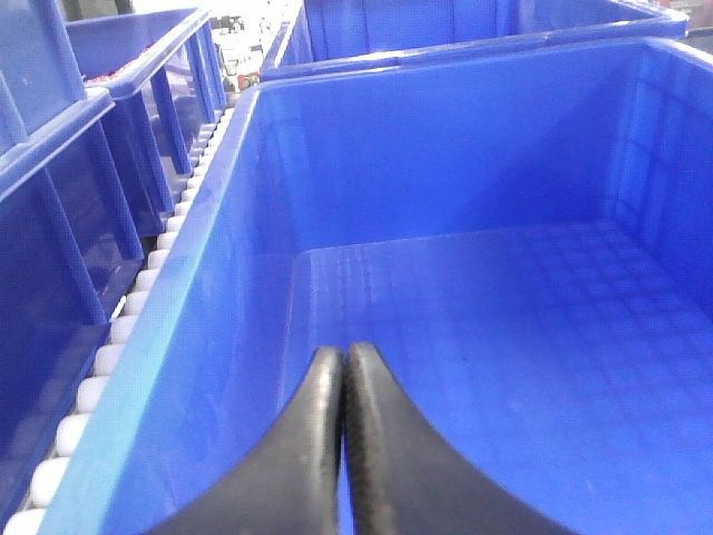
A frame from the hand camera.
Find the distance between the point at x=653, y=476 and the camera.
0.293 m
Does the point at x=134, y=30 appear deeper in the image than the point at x=84, y=375?
Yes
Measure the point at x=482, y=51 to the point at x=653, y=476, straight line.
0.319 m
Is the point at x=352, y=386 less than 0.08 m from the camera?
No
Which is at a greater distance from the camera, the point at x=462, y=416 or the point at x=574, y=290?
The point at x=574, y=290
